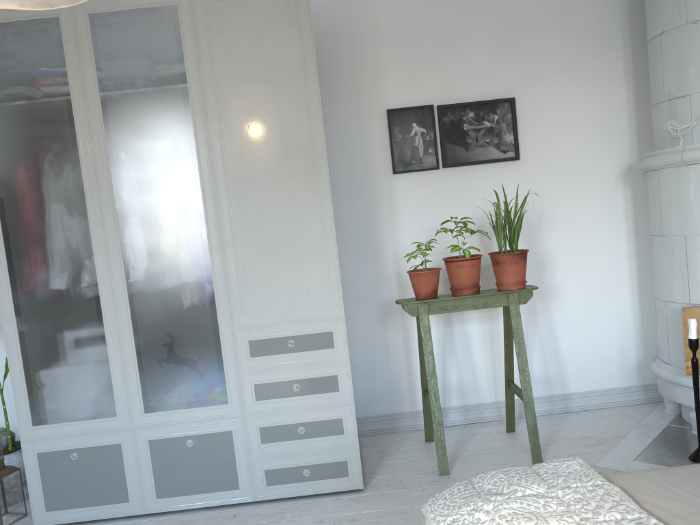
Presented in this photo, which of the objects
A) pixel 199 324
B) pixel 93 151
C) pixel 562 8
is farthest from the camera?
pixel 199 324

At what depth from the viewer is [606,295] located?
335 cm

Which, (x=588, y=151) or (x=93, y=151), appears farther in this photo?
(x=588, y=151)

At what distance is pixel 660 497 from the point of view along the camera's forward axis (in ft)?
4.08

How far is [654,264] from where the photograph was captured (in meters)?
2.99

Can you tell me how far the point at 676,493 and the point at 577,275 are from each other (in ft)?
7.26

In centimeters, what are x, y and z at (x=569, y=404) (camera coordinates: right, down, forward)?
(122, 72, 336)

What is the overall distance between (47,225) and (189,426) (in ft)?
11.0

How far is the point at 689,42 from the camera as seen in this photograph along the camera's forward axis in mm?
2672

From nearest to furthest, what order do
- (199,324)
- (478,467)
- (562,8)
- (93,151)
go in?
(93,151), (478,467), (562,8), (199,324)

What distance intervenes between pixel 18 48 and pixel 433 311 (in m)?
4.91

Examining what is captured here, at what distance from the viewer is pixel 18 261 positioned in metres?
5.22

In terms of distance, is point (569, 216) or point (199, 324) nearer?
point (569, 216)

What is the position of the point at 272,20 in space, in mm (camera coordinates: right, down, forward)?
(-316, -1033, 2471)

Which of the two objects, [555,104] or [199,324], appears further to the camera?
[199,324]

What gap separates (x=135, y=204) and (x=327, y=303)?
307 centimetres

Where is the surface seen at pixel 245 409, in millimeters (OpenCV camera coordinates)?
(-449, 580, 2595)

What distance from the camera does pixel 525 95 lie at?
325 centimetres

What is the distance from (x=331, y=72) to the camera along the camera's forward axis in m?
3.22

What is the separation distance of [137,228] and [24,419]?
2.64 metres

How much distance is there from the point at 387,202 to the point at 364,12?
1.00 meters

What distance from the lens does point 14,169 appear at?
5.38 m

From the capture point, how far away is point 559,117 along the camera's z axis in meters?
3.27
